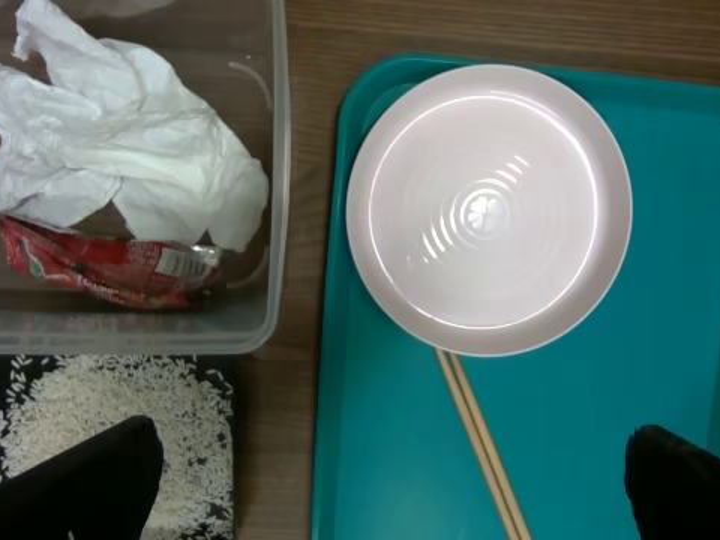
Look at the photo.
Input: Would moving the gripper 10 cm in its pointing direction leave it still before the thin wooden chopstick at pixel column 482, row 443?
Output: Yes.
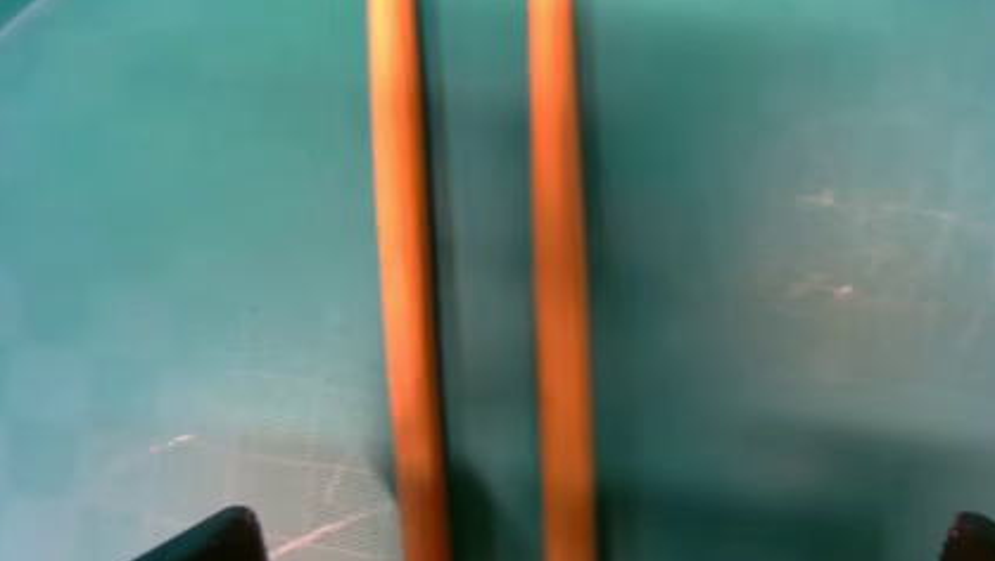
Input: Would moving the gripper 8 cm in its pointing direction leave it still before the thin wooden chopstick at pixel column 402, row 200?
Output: No.
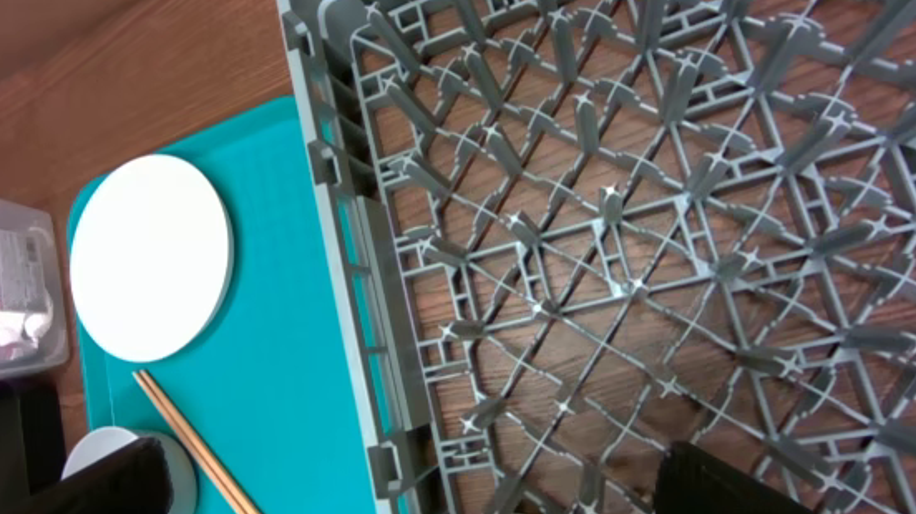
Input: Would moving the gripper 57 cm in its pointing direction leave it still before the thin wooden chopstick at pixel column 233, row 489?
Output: No.
